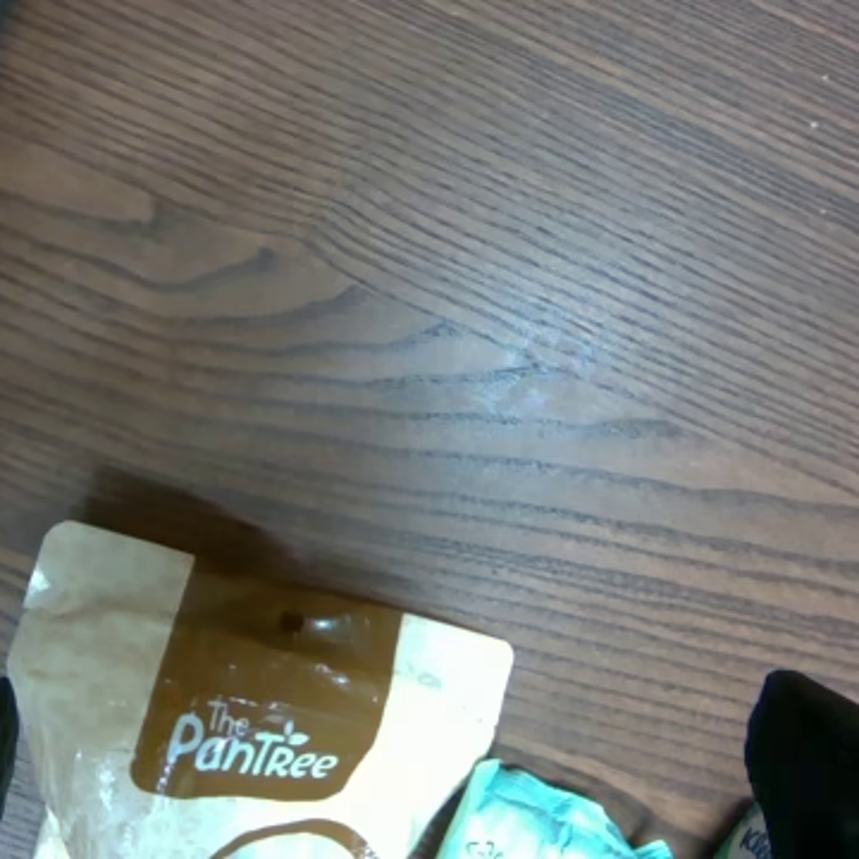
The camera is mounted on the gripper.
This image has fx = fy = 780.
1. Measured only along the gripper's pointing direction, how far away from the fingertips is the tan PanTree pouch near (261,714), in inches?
Approximately 3.8 inches.
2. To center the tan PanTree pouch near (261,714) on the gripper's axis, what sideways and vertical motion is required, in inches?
Left by 1.3 inches, down by 4.0 inches.
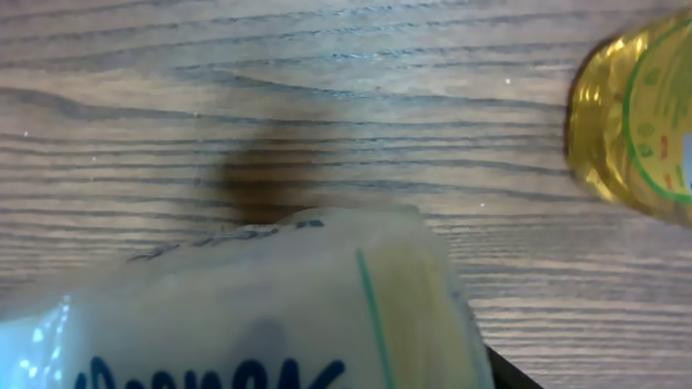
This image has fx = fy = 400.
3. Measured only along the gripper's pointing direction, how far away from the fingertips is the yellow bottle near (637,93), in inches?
Approximately 1.9 inches.
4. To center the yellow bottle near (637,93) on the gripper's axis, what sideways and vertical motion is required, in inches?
Right by 3.7 inches, up by 2.2 inches.
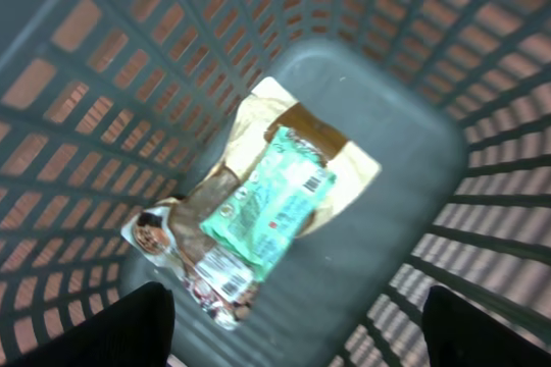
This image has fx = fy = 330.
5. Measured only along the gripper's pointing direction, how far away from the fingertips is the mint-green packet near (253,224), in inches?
Approximately 7.0 inches.
